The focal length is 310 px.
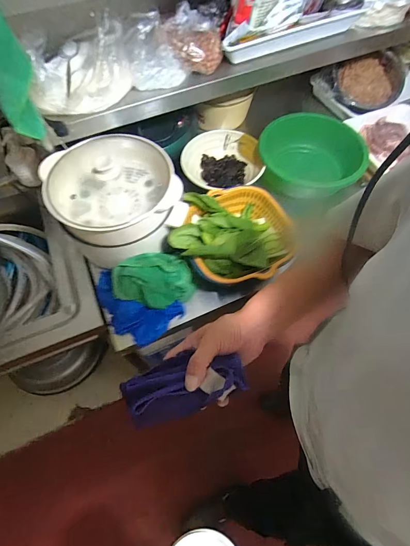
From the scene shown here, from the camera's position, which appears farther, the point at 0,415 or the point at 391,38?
the point at 0,415

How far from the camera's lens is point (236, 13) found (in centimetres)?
67.7

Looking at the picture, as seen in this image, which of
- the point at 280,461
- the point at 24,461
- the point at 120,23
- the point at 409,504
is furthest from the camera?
the point at 280,461

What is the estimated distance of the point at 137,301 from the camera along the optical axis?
0.681 metres

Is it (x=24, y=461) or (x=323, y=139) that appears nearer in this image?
(x=323, y=139)

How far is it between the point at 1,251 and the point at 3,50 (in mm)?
604

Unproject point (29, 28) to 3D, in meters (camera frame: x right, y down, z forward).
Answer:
(-0.331, -0.461, 0.589)

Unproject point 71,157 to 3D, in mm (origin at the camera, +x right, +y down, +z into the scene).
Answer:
(-288, -251, 677)

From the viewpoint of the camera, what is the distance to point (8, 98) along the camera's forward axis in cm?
52.6

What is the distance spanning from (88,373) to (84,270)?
0.655m

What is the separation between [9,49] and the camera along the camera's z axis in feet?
1.544

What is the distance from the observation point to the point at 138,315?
0.677 metres

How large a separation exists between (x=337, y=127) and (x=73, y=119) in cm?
70.8

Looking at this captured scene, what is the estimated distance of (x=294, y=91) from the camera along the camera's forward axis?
1.021m

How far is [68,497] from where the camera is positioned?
1.146m

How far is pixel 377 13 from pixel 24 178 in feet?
3.295

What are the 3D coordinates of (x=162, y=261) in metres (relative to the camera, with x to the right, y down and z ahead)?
(-0.089, -0.024, 0.666)

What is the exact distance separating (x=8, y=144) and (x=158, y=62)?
45.8 cm

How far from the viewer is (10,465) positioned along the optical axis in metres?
1.158

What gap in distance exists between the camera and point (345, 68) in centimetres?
92.6

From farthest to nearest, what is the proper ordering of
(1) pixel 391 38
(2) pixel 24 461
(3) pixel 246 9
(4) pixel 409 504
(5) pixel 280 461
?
(5) pixel 280 461 → (2) pixel 24 461 → (1) pixel 391 38 → (3) pixel 246 9 → (4) pixel 409 504

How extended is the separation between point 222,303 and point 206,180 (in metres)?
0.353

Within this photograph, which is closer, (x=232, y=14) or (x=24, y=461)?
(x=232, y=14)
